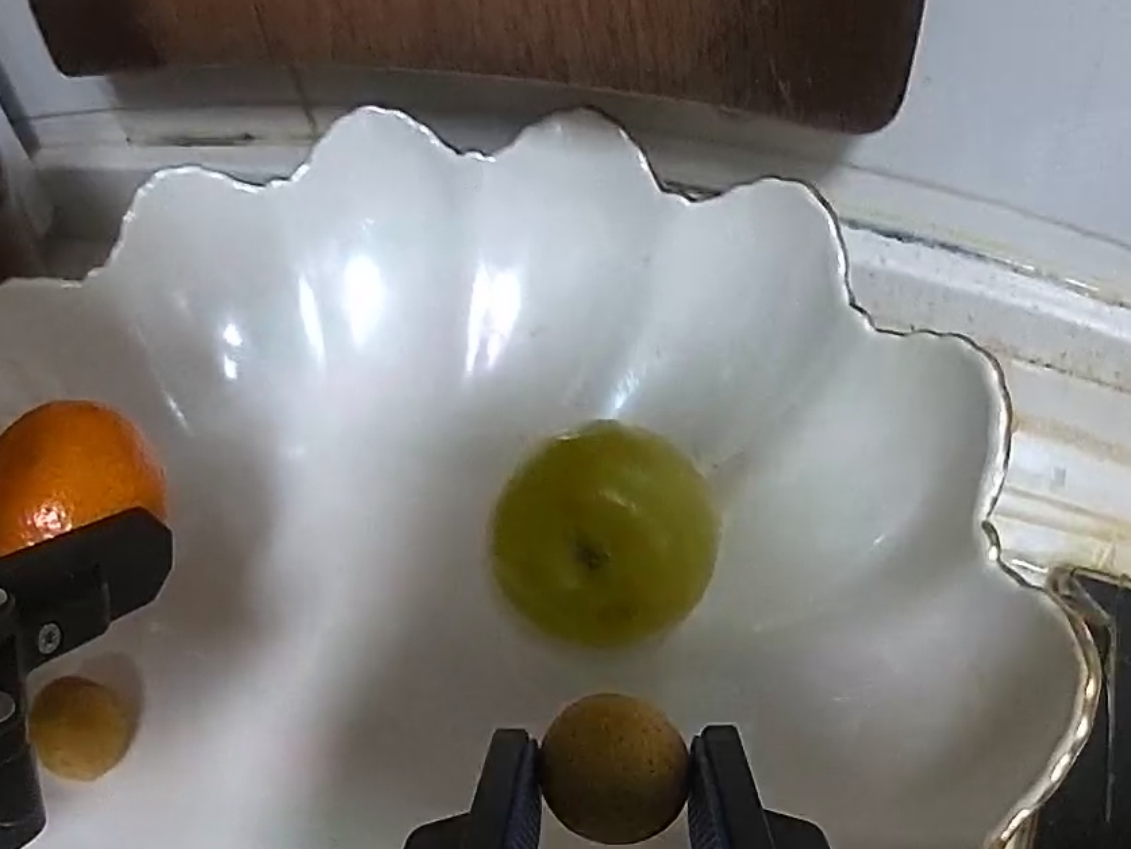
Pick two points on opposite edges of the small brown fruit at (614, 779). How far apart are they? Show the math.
Physical size ≈ 2.2 cm
Endpoints: (614, 694), (614, 844)
Size in pixels = 844 − 694 = 150 px
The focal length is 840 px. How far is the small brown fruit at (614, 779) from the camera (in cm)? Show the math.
Depth = focal length × physical size / size in pixels = 840 × 2.2 / 150 = 12.3 cm
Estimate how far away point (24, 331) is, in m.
0.187
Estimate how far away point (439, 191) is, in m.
0.212
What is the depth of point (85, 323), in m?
0.197
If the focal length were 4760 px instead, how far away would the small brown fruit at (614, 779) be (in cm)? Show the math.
Depth = focal length × physical size / size in pixels = 4760 × 2.2 / 150 = 69.8 cm
